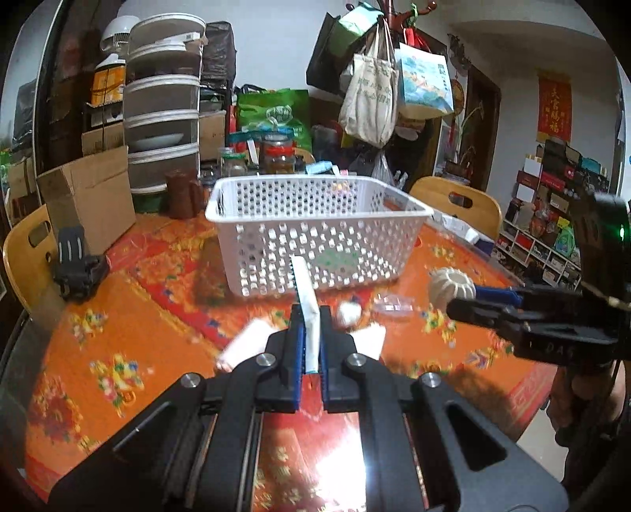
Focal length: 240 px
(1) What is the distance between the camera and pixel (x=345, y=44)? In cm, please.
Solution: Close to 73.1 cm.
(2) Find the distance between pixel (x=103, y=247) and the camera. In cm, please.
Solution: 36.4 cm, roughly.
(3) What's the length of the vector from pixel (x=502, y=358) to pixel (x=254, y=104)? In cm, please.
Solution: Just about 131.1 cm.
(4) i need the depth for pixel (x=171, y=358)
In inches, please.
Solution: Pixel (x=171, y=358) sits about 8.5 in away.
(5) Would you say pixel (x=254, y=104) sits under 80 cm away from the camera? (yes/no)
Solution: No.
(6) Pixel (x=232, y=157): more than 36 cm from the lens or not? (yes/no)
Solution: Yes.
